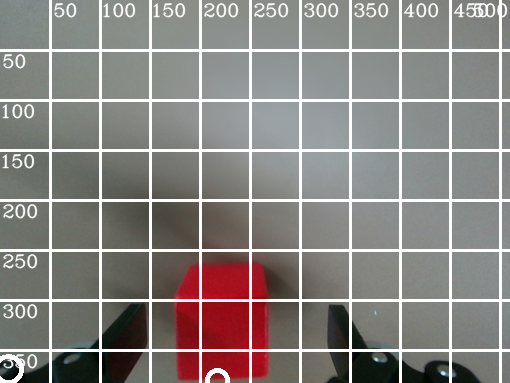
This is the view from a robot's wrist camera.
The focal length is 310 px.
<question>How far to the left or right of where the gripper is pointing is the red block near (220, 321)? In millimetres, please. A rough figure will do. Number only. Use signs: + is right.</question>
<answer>-7</answer>
